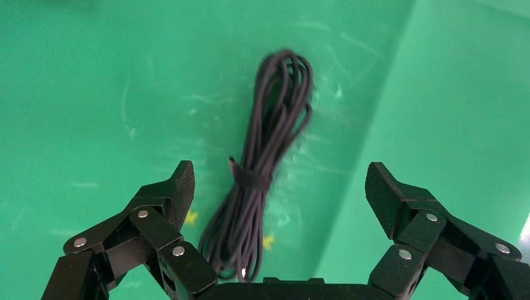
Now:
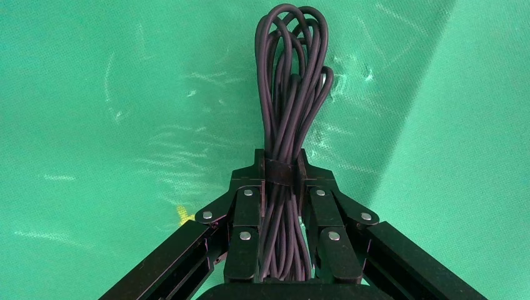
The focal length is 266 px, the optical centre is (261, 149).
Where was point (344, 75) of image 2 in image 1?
[317, 93]
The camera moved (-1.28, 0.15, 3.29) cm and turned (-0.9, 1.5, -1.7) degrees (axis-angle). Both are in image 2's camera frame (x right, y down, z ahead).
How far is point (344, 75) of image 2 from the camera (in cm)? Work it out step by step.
Match in image 1: (317, 93)
Lens distortion: small
Without the rotation = (317, 93) rotated by (0.9, -1.5, 1.7) degrees = (312, 91)
Parallax in x = 312 - 344 = -32 px
Pixels from centre = 312 - 261 = 51 px
Depth = (focal length * move right - pixels from centre * move ahead) / parallax = (266 * (-1.28) - 51 * 3.29) / (-32) = (-340.48 - 167.79) / (-32) = -508.27 / (-32) = 15.9 cm
